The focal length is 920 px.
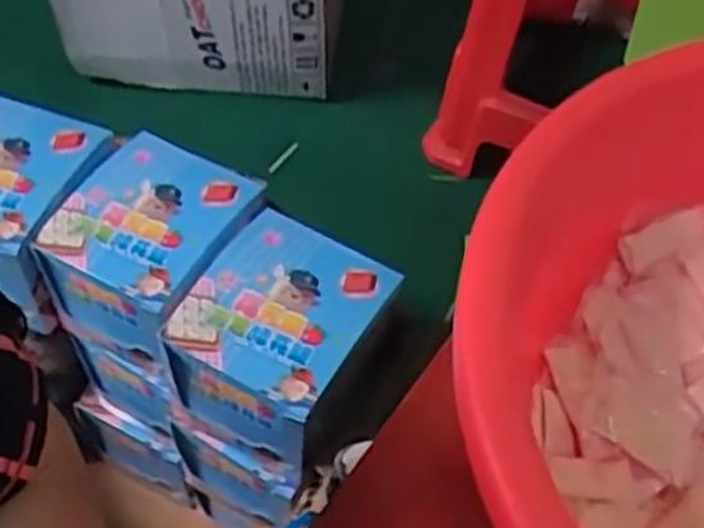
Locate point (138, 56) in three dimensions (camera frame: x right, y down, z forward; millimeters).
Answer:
(-331, -321, 1441)

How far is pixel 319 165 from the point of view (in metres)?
1.40

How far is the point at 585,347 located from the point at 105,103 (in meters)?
1.21

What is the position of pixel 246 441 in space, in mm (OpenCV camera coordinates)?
(-91, 154, 798)

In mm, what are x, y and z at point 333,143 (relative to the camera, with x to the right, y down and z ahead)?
(-27, -178, 1370)

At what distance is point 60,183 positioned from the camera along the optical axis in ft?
2.83

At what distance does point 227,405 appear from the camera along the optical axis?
0.77 meters

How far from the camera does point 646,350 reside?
395 mm

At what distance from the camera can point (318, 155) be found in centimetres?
139.1

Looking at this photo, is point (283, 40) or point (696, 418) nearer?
point (696, 418)

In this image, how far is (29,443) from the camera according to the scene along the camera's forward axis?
12.48 inches

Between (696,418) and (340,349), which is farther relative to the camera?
(340,349)

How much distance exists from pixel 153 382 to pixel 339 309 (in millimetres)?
229

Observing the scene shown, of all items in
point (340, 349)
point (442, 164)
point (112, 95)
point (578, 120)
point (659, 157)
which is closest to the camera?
point (578, 120)

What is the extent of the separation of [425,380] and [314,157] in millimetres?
1028

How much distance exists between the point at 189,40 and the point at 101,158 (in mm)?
611

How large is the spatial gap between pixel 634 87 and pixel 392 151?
963 millimetres

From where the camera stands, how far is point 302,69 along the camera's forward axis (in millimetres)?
1378

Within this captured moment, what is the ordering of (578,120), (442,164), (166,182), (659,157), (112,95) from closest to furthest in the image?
(578,120), (659,157), (166,182), (442,164), (112,95)

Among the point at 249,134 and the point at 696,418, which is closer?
the point at 696,418

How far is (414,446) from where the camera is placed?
0.39m

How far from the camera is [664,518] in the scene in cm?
35.4

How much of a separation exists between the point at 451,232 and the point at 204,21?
0.49 metres
